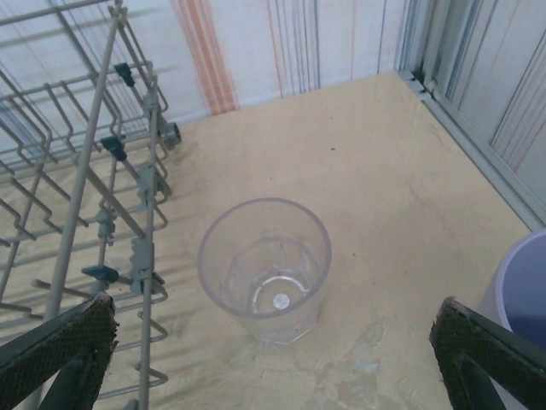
Seen from the camera, the spot at pixel x=26, y=315 lies at a depth of 11.6 inches.
The distance between the camera and the spot at pixel x=17, y=277 comes out to 13.0 inches.
By my estimate, the spot at pixel x=365, y=82 is 17.8 inches from the camera.
The distance between the camera and the spot at pixel x=204, y=319 comes out to 11.0 inches.
Going straight from the spot at pixel x=365, y=82 to the spot at pixel x=17, y=277 covers 18.3 inches.
When the spot at pixel x=280, y=348 and the spot at pixel x=64, y=79 are compared by camera distance, the farther is the spot at pixel x=64, y=79.
The spot at pixel x=280, y=348 and the spot at pixel x=26, y=315 are 8.9 inches apart.
